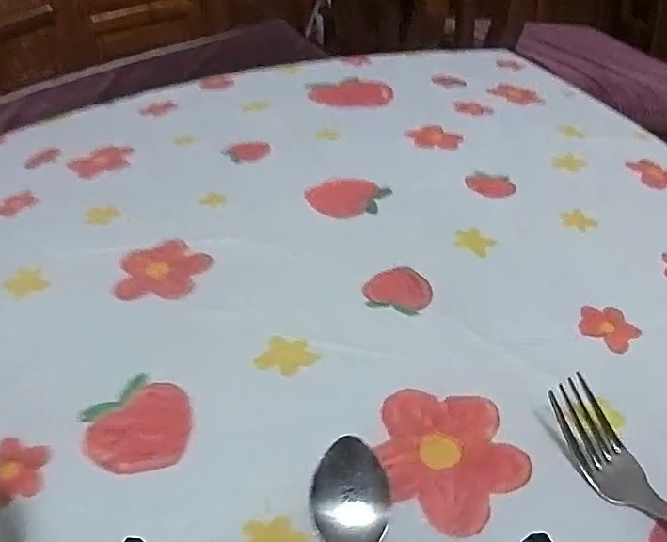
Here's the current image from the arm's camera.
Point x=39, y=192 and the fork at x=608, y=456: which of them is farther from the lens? point x=39, y=192
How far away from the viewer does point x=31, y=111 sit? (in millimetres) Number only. 870
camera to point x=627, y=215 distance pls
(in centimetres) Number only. 36
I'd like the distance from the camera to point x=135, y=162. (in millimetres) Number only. 421
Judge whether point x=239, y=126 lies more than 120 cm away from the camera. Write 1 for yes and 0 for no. 0
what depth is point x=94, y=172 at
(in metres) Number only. 0.41
